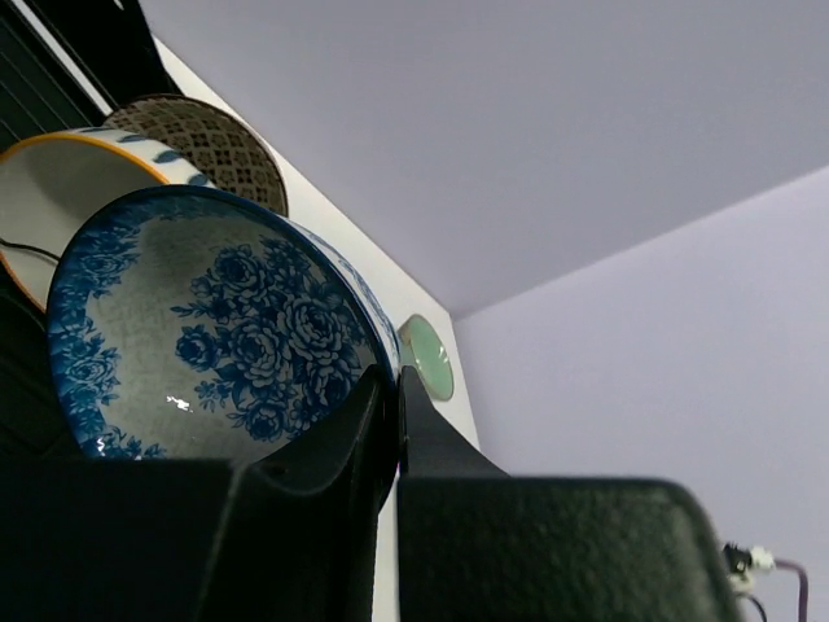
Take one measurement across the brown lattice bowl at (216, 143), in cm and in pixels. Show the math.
Physical size ≈ 8.8 cm
Edge pixels: (132, 102), (283, 182)
Apparent size = √((283 − 132)² + (182 − 102)²) = 171 px
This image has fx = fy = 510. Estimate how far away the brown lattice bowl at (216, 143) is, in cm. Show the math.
Distance from the camera = focal length × physical size / apparent size = 510 × 8.8 / 171 = 26.2 cm
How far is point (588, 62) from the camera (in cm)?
59.3
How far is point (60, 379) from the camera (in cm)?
16.6
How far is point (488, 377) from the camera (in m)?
0.979
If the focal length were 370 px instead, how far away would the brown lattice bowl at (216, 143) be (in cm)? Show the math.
Distance from the camera = focal length × physical size / apparent size = 370 × 8.8 / 171 = 19.0 cm
